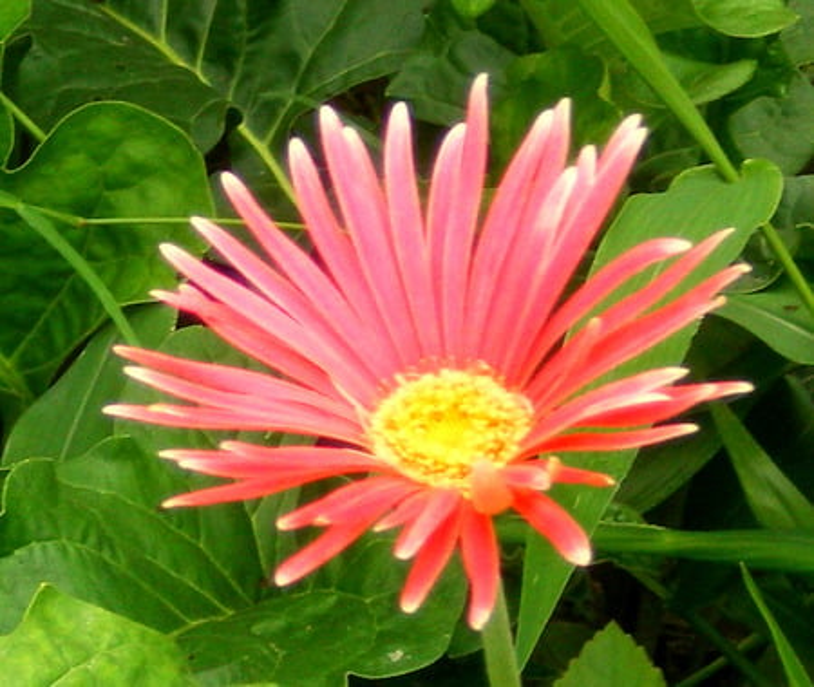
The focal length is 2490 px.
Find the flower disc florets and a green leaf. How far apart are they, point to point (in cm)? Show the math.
Flower disc florets: pixel (449, 425), depth ≈ 35.0 cm
Green leaf: pixel (630, 230), depth ≈ 35.6 cm
Gap across the image ≈ 3.8 cm
Depth gap = 35.6 - 35.0 = 0.6 cm
Straight-line distance = √(gap across the image² + depth gap²) = √(3.8² + 0.6²) = 3.8 cm
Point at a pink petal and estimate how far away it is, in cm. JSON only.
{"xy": [368, 228], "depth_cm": 32.8}
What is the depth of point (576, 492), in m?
0.328
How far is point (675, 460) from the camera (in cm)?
39.5
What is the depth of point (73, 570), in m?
0.340
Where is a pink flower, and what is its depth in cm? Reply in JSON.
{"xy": [433, 344], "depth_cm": 34.4}
